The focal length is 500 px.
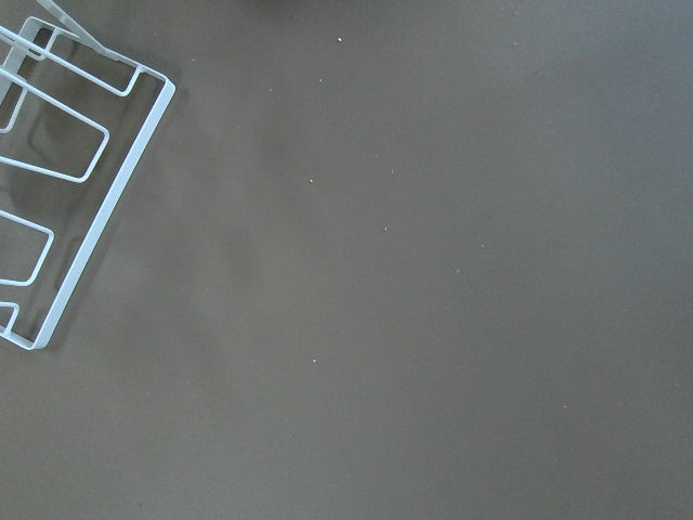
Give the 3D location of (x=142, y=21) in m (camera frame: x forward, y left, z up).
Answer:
(0.400, 0.163, 0.192)

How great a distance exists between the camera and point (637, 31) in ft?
1.204

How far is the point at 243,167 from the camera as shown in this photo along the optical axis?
383 millimetres

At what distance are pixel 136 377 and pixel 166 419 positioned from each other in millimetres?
38

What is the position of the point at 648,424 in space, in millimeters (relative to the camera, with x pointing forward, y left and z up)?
(343, -206, -110)

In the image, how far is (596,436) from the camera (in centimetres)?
34.5

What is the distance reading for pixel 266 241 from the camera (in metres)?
0.376

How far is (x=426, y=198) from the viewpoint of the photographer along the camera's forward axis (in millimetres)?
369

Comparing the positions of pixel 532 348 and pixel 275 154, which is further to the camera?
pixel 275 154

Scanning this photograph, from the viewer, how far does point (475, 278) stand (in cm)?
36.1

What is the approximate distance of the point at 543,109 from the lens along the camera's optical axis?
368 mm

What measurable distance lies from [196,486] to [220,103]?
0.940 ft

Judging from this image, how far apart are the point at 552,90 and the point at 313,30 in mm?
185

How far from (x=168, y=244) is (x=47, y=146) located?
12.9cm

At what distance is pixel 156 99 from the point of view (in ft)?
1.287

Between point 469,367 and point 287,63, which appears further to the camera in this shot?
point 287,63

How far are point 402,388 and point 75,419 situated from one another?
0.804 feet

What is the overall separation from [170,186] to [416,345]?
22.0 centimetres

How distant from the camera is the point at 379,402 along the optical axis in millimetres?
359

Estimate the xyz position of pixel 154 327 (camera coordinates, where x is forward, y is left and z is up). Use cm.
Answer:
(37.7, 14.4, -4.8)
